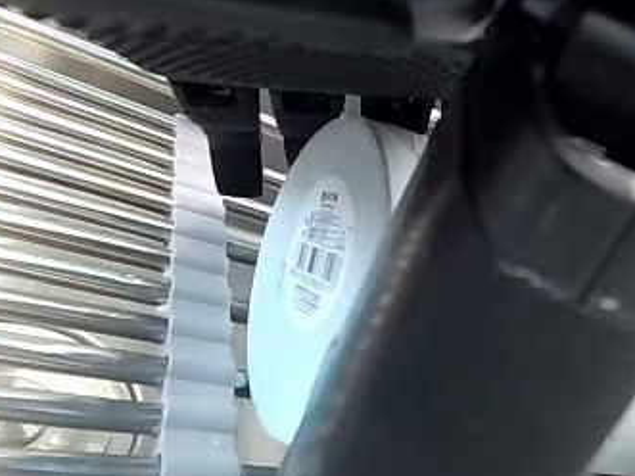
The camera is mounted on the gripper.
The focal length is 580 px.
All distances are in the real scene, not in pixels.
The Euclidean distance from pixel x=359, y=457 to pixel x=399, y=227 measures 32 millimetres.
The depth of pixel x=93, y=425 is 133 millimetres.
The segment joining pixel x=329, y=465 and pixel x=446, y=158 has a length of 44 millimetres.
The segment joining pixel x=578, y=200 and pixel x=401, y=290 has a length of 23 millimetres.
The distance from the camera to pixel x=446, y=158 is 65 millimetres.
